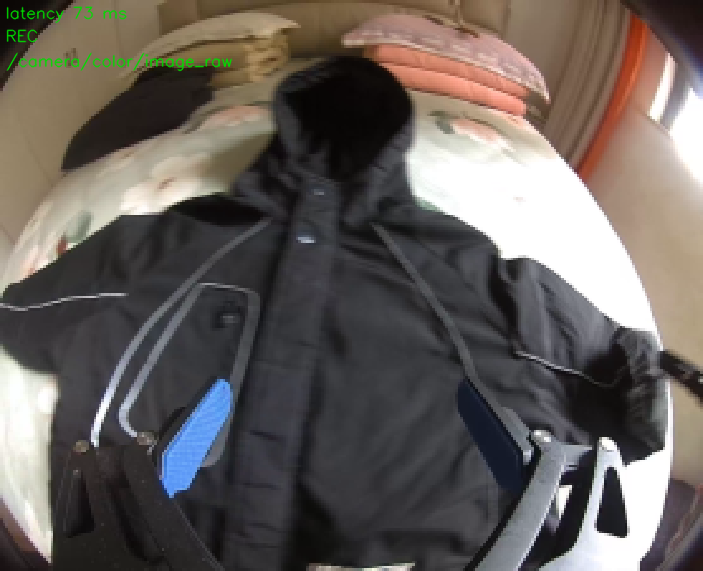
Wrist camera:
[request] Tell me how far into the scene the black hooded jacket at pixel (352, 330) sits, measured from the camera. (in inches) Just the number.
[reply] 9.6
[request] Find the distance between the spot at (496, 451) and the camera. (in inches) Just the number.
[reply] 2.9
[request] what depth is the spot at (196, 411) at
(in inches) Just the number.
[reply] 3.2
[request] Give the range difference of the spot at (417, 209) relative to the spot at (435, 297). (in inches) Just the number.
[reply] 1.7
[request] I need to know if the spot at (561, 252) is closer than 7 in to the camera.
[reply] Nope.
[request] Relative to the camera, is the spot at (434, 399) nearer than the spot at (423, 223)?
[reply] Yep.
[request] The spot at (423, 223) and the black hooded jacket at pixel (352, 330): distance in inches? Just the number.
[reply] 5.9
